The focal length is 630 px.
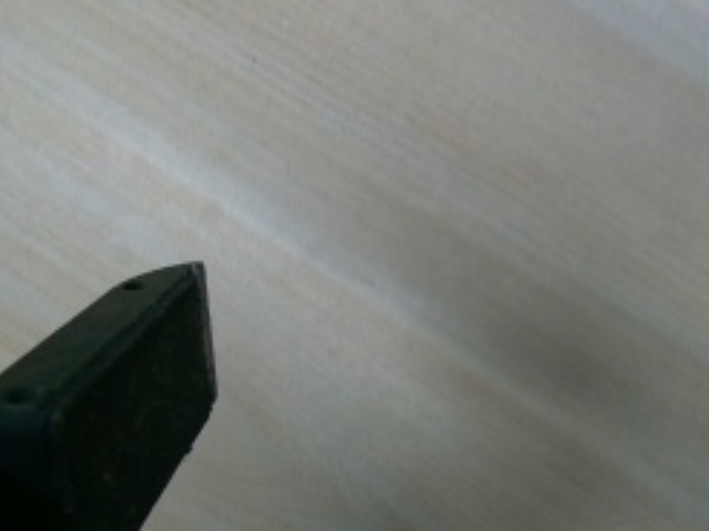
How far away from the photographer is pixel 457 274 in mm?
143

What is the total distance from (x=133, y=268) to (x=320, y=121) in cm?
6.2

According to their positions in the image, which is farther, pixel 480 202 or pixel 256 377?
pixel 256 377

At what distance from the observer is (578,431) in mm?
141

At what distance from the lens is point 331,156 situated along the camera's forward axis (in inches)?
5.85

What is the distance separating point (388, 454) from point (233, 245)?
0.07m

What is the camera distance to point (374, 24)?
139mm

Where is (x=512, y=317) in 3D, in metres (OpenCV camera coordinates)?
(0.036, 0.012, 0.141)

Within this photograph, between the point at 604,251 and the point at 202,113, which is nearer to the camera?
the point at 604,251

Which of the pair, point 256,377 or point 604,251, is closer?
point 604,251

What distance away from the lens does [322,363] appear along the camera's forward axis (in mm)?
155

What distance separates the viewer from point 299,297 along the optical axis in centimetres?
15.5

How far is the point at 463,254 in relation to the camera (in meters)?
0.14

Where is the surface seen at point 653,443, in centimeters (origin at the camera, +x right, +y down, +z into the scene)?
(6.9, 4.1, 13.7)

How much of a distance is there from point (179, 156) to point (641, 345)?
4.67 inches

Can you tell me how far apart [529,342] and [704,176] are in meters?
0.05

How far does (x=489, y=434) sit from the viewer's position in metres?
0.15

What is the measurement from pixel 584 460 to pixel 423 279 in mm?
58

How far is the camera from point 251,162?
6.05 inches

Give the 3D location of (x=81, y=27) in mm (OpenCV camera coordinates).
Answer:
(-65, -57, 157)

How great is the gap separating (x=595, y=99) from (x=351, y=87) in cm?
5.5
